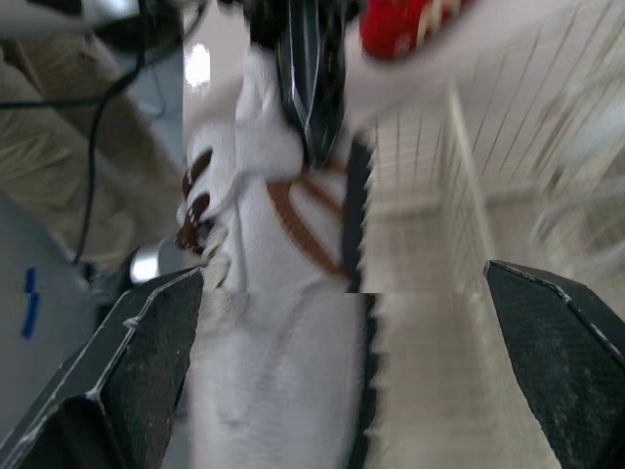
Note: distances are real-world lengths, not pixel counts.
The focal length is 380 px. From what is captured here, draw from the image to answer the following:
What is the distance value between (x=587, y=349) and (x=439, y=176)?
246mm

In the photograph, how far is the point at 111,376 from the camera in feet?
0.19

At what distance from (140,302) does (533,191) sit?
278 mm

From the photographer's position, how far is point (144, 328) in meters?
0.07

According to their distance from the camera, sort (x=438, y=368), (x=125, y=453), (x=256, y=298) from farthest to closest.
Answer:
(x=438, y=368) > (x=256, y=298) > (x=125, y=453)

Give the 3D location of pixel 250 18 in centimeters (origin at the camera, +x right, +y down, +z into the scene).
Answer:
(-2.7, -9.6, 16.6)

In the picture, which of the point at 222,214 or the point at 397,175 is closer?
the point at 222,214

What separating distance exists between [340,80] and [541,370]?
128 mm

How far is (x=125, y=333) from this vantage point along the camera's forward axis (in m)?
0.07

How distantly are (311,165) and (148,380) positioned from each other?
0.10m

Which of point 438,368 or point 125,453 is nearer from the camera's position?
point 125,453

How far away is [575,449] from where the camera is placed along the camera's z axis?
0.07 m

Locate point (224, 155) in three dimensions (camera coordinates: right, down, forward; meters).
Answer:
(-0.033, -0.030, 0.144)

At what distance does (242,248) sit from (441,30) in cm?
32.6

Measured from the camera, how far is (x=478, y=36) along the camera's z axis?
0.34 metres

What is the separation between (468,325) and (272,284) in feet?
0.59

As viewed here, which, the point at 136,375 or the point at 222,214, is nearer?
the point at 136,375

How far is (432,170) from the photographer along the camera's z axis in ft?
0.98

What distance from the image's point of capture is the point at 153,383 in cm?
7.1

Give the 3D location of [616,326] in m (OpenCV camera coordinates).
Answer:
(0.052, 0.015, 0.064)

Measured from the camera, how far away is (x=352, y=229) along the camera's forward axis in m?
0.15

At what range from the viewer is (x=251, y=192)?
0.456 feet

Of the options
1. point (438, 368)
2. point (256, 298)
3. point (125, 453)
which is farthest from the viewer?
point (438, 368)
